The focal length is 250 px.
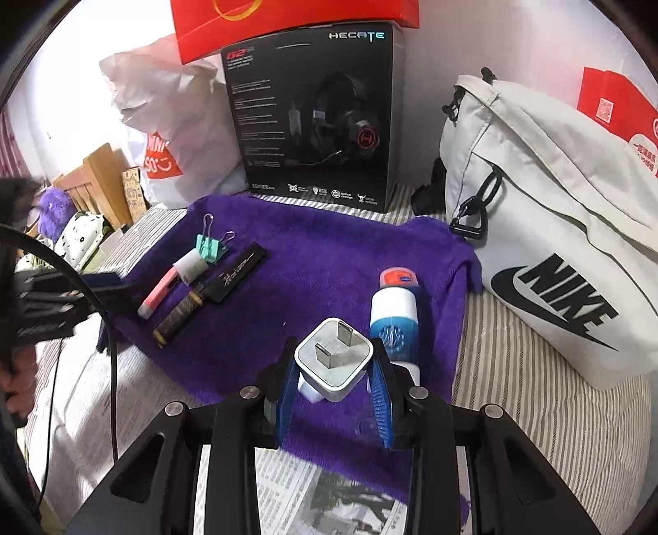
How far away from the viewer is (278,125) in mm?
263

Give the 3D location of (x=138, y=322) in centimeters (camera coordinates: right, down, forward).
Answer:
(-21.0, 4.5, 20.9)

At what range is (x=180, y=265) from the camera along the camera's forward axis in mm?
233

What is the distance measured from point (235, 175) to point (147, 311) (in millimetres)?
240

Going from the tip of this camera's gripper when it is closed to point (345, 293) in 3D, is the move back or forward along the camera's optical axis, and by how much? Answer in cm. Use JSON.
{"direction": "forward", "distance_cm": 10.1}

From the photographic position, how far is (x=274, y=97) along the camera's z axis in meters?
0.235

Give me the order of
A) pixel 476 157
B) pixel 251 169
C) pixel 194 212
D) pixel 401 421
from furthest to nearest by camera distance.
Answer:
pixel 251 169
pixel 194 212
pixel 476 157
pixel 401 421

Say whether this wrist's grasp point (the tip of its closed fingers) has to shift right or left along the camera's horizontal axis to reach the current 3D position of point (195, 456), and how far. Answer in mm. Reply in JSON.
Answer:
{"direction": "left", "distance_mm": 46}

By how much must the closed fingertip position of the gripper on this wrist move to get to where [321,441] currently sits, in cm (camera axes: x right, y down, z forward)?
(-1.0, 7.4, 1.9)

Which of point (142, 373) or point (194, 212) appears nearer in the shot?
point (142, 373)

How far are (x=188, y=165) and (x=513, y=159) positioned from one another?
14.72 inches

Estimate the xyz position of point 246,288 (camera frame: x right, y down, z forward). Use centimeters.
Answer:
(-8.7, 0.8, 24.0)

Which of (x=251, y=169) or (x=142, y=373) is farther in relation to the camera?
(x=251, y=169)

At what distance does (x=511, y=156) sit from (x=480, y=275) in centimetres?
11.2

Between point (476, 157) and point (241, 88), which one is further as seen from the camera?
point (241, 88)

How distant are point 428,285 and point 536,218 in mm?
116

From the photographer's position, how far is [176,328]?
8.12 inches

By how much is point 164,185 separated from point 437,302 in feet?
1.308

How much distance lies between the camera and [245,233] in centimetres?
29.4

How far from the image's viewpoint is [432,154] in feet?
1.026

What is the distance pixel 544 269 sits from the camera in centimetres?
14.7

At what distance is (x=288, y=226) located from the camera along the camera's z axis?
0.278 m

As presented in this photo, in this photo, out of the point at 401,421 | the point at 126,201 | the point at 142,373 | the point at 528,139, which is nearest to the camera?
the point at 401,421

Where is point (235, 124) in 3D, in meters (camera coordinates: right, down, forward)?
(-0.133, -0.210, 0.277)

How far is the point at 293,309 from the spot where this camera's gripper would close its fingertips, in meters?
0.101

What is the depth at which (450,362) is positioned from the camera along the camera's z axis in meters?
0.151

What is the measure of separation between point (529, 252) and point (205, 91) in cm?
41.9
